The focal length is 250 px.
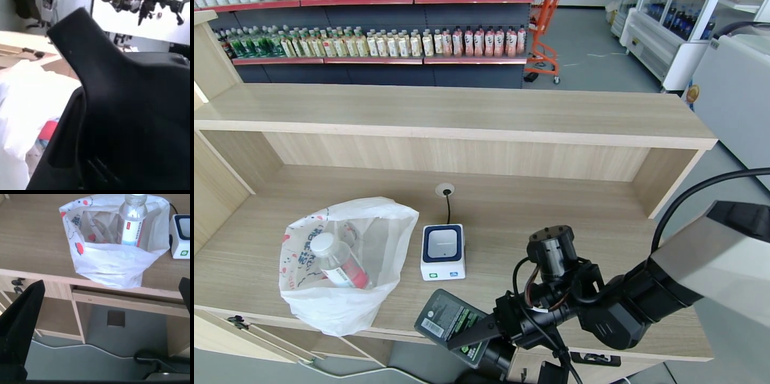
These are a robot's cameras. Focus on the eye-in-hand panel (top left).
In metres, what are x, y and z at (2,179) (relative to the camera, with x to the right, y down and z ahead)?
(-0.124, 0.113, 0.331)

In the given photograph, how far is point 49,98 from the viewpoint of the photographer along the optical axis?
1.224 feet

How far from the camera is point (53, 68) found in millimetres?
662

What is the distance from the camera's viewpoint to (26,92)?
364mm

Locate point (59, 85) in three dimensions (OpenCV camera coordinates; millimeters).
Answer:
(-58, -15, 408)

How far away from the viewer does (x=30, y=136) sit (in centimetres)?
32.1

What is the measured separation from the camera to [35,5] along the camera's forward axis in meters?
1.926

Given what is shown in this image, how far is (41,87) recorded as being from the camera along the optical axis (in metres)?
0.382

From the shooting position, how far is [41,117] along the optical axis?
0.345 meters

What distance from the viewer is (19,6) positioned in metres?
2.070

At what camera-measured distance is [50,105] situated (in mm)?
365

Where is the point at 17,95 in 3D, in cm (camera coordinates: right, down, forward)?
(-11.1, 0.1, 35.9)
